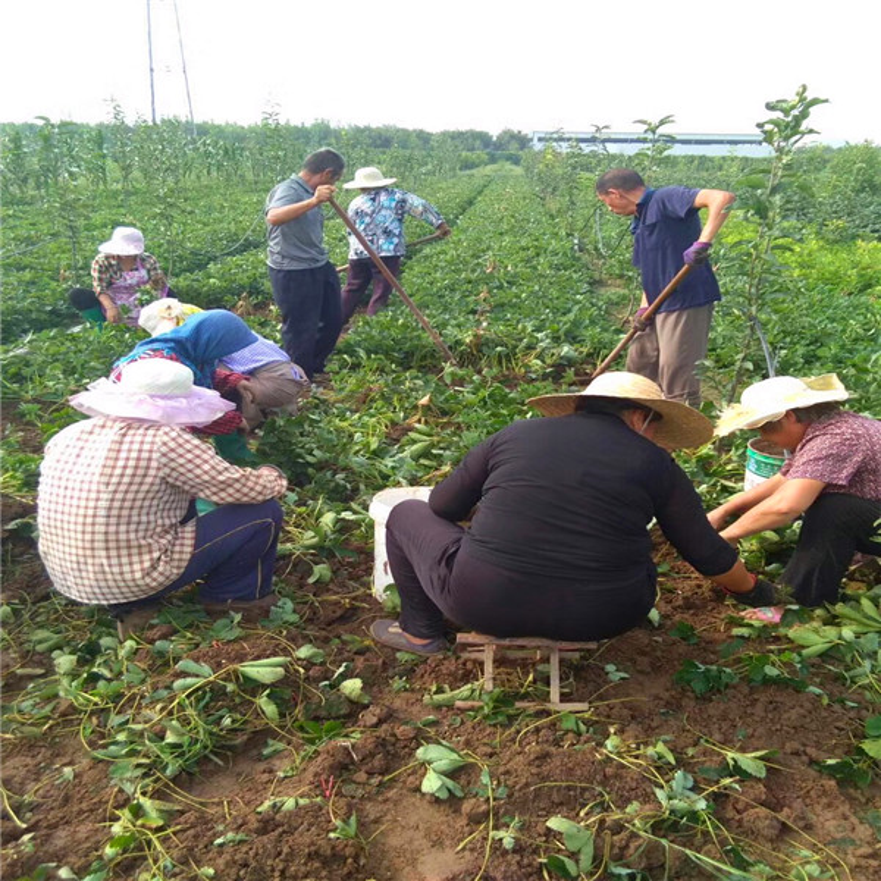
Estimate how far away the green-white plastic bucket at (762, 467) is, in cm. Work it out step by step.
Endpoints: (753, 438), (753, 487)
Real size ≈ 23.5 cm
Apparent size = 487 − 438 = 49 px
Focal length ≈ 770 px
Distance = focal length × real size / apparent size = 770 × 23.5 / 49 = 369.3 cm
